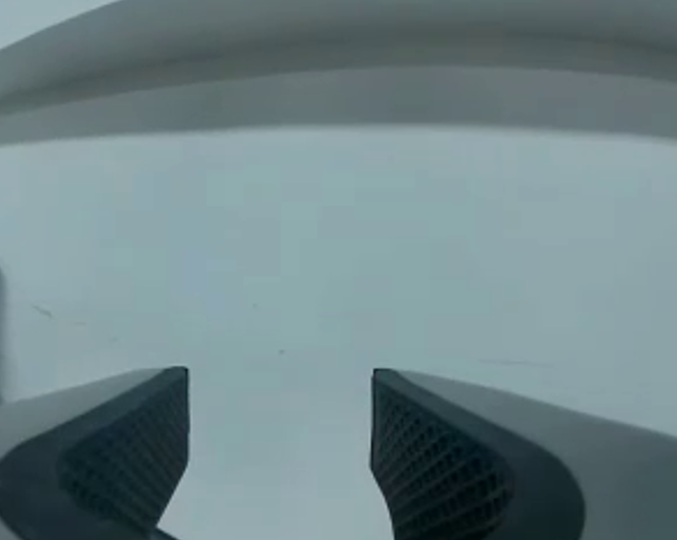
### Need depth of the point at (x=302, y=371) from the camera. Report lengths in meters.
Around 0.421 meters.

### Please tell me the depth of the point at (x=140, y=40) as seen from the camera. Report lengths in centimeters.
Roughly 46.1 centimeters from the viewpoint.

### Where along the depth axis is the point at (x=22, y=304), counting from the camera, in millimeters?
Somewhere near 518 millimeters.

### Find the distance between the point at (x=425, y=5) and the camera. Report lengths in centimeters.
Maybe 38.9 centimeters.

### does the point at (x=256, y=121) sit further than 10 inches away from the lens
yes

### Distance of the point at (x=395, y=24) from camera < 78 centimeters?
yes

